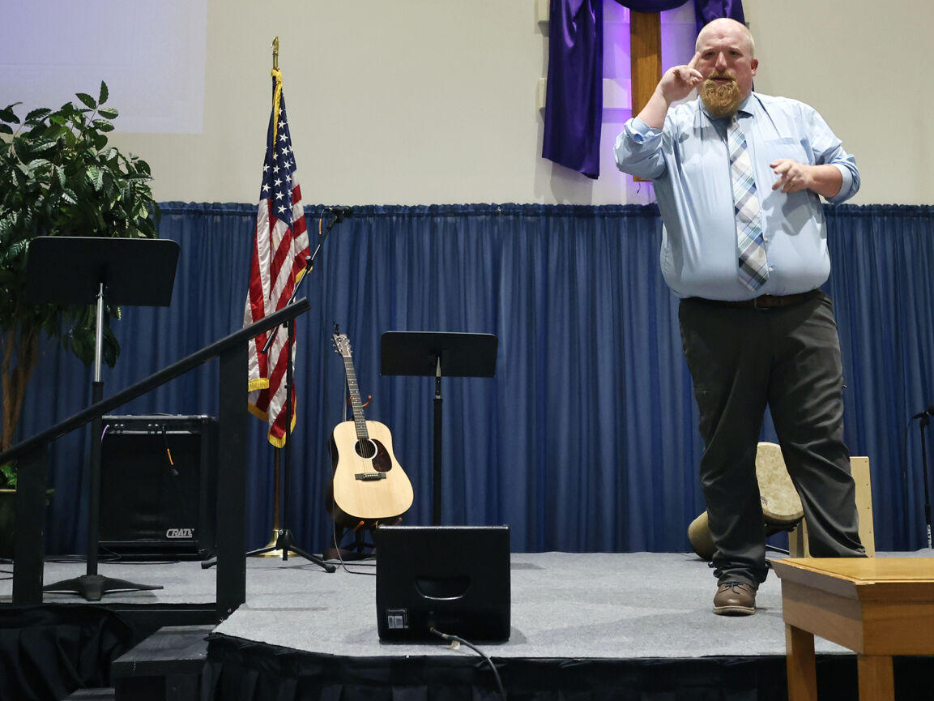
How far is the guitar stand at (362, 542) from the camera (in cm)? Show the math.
Opposite edges: (323, 557), (401, 516)
Actual span ≈ 40.4 cm
Span in the image = √((401 − 323)² + (557 − 516)²) = 88 px
Focal length ≈ 1140 px
Distance from the camera = focal length × actual span / span in the image = 1140 × 40.4 / 88 = 523.4 cm
